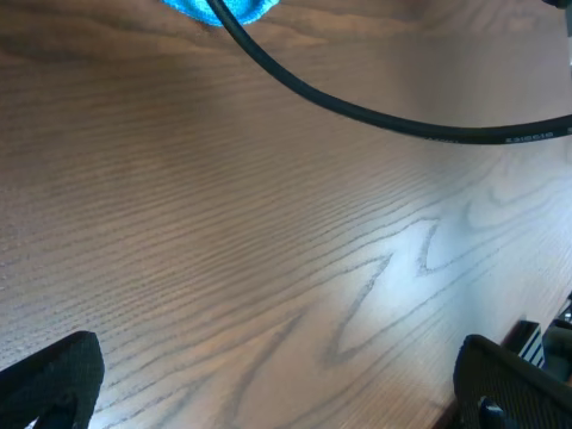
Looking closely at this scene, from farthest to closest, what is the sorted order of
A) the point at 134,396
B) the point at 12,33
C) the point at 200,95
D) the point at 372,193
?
the point at 372,193
the point at 200,95
the point at 134,396
the point at 12,33

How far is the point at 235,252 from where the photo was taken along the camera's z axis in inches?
9.34

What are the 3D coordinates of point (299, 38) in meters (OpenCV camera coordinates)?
(0.010, -0.124, 0.273)

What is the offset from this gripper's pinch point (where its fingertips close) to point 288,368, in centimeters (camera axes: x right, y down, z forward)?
(0.6, 7.2, 17.1)

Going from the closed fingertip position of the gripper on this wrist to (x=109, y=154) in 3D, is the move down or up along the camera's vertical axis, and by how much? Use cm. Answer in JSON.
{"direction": "up", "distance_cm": 6.4}

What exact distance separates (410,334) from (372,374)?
62 mm

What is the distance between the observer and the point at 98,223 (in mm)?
185

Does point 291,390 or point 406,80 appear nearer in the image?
point 291,390

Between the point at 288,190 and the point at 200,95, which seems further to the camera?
the point at 288,190

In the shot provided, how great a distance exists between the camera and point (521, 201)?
54.9 centimetres

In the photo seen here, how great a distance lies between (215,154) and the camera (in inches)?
8.98

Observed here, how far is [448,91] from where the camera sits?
0.412m

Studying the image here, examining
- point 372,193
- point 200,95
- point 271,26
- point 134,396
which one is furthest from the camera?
point 372,193

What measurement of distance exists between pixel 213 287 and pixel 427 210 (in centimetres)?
24.4

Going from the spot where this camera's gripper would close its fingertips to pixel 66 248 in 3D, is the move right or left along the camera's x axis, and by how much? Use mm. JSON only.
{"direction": "left", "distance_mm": 98}

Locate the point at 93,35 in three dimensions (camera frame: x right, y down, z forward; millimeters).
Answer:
(-93, -87, 183)

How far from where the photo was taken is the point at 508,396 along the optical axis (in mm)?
75

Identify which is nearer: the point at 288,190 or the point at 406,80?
the point at 288,190

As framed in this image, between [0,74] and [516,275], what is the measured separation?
59.8 cm

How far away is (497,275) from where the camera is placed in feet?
1.630

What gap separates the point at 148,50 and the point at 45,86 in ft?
0.182

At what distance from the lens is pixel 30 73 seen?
0.166m

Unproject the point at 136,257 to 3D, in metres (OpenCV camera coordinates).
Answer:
(-0.077, 0.022, 0.197)

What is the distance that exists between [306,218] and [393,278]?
120 millimetres

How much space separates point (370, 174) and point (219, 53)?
6.19 inches

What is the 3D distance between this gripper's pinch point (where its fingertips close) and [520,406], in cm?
5.2

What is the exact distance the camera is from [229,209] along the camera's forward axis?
235mm
